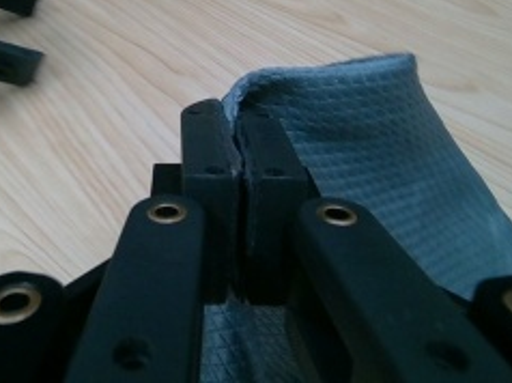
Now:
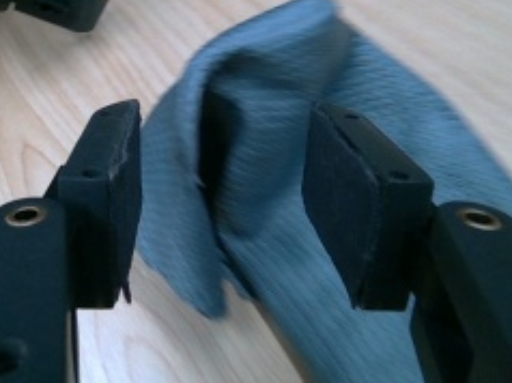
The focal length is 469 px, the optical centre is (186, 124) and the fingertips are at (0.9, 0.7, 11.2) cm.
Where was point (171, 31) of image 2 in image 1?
[93, 86]
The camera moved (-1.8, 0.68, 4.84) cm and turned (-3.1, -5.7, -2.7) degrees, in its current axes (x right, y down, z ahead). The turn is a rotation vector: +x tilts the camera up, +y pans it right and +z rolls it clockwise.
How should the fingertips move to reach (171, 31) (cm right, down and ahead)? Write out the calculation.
In image 1: (93, 86)
Lens distortion: small
Corrected for the turn = (93, 86) rotated by (3.1, 5.7, 2.7) degrees = (143, 58)
Shift in x = 143 − 171 = -28 px
Pixels from centre = 143 − 186 = -43 px
Depth = (focal length × move right − pixels from centre × move ahead) / shift = (469 × (-1.8) − (-43) × 4.84) / (-28) = (-844.2 − (-208.12)) / (-28) = -636.08 / (-28) = 22.7 cm
Right of the camera = (x − centre x) × depth / focal length = (171 − 186) × 22.7 / 469 = -0.7 cm
Down from the camera = (y − centre y) × depth / focal length = (31 − 124) × 22.7 / 469 = -4.5 cm
From the fingertips = (right, down, depth) − fingertips = (-0.7, -4.5, 22.7) − (0.9, 0.7, 11.2) = (-1.6, -5.2, 11.5) cm
Would closing now pinch that exact spot? no
